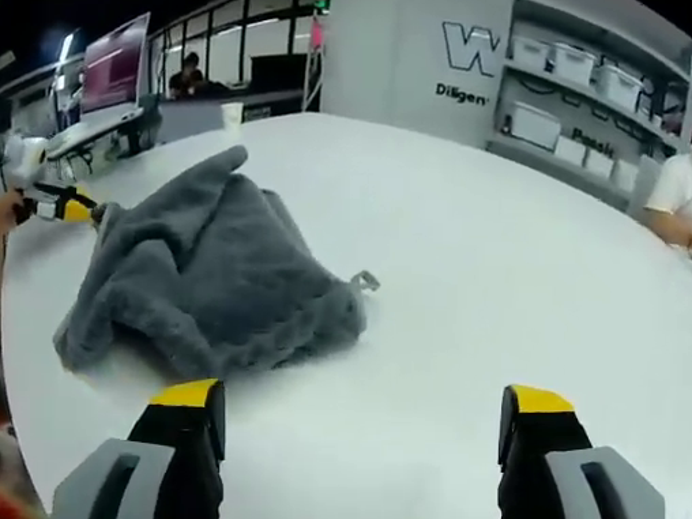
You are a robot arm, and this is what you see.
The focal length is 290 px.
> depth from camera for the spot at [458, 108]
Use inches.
86.1
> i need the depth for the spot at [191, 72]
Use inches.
91.8
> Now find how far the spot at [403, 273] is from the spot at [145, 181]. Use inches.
20.1
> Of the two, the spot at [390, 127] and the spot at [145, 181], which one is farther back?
spot at [390, 127]
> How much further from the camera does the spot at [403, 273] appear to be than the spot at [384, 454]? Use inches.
5.8
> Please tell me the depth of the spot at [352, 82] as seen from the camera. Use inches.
94.2
